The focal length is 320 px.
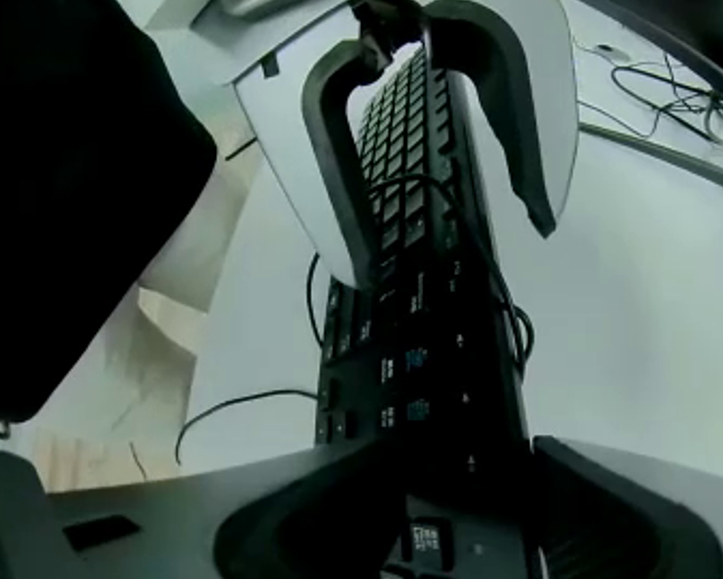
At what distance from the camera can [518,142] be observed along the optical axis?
0.094m

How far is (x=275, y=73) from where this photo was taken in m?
0.100

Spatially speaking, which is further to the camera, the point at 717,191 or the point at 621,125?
the point at 621,125

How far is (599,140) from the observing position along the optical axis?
0.247 m

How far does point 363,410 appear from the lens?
133mm

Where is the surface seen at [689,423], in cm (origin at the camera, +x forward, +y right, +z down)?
(12.0, 18.7, 8.7)

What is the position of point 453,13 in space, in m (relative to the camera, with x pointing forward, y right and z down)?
(0.078, 0.022, -0.085)

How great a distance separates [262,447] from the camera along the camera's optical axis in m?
0.191

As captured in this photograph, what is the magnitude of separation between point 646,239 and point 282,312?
0.923 feet

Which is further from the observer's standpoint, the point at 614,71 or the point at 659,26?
the point at 614,71

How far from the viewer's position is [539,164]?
0.092 m

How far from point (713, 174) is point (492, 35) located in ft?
1.014

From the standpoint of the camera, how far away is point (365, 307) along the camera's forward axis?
0.482 ft

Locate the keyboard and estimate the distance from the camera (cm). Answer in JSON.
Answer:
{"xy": [425, 354], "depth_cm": 11.4}

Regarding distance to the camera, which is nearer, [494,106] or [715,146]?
[494,106]

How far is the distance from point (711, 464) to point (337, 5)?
0.288 metres

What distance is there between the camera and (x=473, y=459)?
0.303 ft

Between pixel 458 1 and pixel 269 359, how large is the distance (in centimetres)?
21.2
